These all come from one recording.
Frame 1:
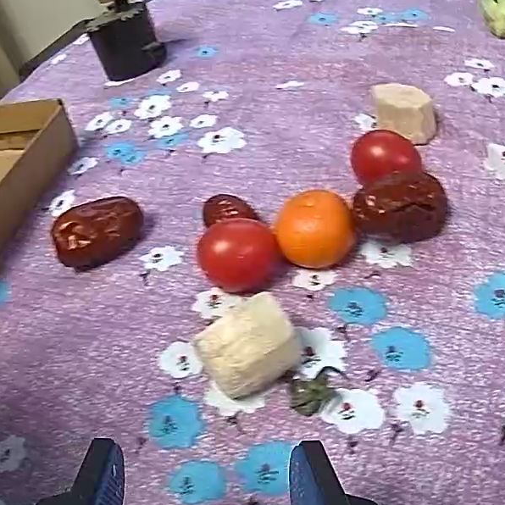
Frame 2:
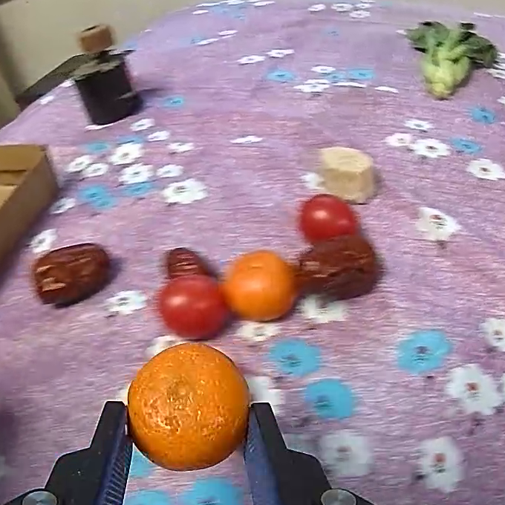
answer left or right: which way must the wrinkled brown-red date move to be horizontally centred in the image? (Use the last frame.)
right
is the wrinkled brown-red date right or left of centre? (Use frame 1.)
left
